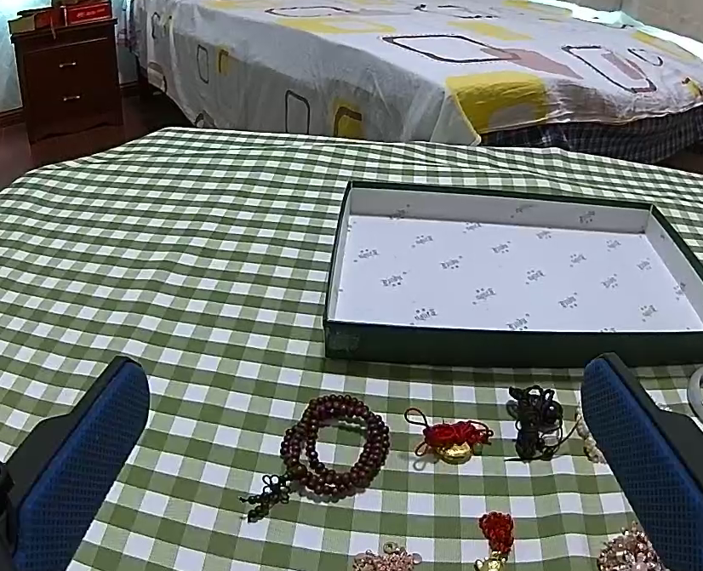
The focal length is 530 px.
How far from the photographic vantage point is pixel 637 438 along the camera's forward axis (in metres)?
0.09

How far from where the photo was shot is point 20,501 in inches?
2.64

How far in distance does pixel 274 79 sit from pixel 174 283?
0.79 m

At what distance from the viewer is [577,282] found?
440 mm

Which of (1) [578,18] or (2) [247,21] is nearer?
(2) [247,21]

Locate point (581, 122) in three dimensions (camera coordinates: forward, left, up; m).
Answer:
(0.896, -0.439, 0.300)

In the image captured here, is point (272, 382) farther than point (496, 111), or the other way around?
point (496, 111)

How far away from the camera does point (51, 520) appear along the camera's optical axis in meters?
0.07

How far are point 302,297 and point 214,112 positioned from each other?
1.18 metres

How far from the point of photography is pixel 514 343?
343 millimetres

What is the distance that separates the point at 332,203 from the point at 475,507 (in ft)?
1.17

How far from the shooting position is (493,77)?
0.77m

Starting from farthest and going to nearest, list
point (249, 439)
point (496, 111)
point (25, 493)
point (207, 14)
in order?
point (207, 14)
point (496, 111)
point (249, 439)
point (25, 493)

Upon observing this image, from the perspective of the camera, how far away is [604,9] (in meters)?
1.67

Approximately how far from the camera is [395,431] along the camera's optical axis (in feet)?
1.04

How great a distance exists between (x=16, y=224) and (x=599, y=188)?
676 millimetres

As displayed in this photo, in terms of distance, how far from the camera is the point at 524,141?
827 millimetres

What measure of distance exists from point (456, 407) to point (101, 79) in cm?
216.7

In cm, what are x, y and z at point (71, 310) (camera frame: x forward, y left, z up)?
(38.6, 22.7, -2.6)

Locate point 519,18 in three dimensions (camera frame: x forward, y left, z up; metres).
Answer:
(1.450, -0.537, 0.837)

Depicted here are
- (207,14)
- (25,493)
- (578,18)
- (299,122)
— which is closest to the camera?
(25,493)

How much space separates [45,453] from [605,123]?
1.10 m

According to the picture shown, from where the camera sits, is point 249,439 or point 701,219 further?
point 701,219
